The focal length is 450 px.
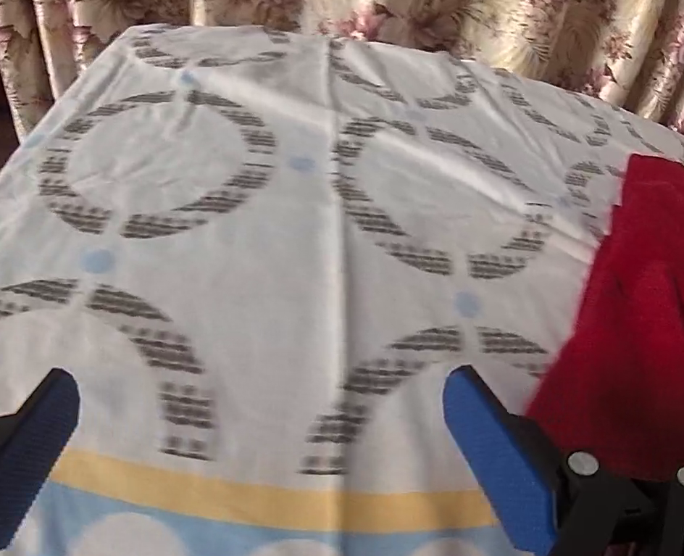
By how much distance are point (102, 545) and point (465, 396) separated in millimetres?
142

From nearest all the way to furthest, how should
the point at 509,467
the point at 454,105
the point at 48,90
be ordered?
the point at 509,467 → the point at 454,105 → the point at 48,90

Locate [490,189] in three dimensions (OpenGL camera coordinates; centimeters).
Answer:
(11.2, 6.3, -31.5)

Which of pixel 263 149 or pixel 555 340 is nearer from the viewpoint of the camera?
pixel 555 340

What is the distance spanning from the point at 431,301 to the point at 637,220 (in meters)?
0.169

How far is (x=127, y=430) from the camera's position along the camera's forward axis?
165 millimetres

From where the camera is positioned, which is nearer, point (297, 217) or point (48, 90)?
point (297, 217)

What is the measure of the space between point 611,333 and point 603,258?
79 millimetres

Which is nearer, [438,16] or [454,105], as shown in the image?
[454,105]

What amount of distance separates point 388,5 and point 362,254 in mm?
443

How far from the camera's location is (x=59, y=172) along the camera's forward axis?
0.249 metres

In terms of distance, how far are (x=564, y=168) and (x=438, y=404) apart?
27.7 centimetres

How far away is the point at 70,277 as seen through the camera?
0.204 metres

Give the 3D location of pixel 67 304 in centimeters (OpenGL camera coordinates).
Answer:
(-13.6, -1.6, -19.3)

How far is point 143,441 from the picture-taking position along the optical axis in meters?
0.164

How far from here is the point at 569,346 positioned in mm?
213

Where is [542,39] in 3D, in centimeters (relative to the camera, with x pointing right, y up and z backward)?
(31.2, 33.4, -54.3)

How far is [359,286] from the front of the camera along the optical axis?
0.780 ft

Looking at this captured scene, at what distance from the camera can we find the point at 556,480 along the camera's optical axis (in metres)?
0.073

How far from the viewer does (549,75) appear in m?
0.720

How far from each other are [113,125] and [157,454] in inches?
9.81

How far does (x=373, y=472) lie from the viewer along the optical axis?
0.177 m

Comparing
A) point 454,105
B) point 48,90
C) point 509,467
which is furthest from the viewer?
point 48,90
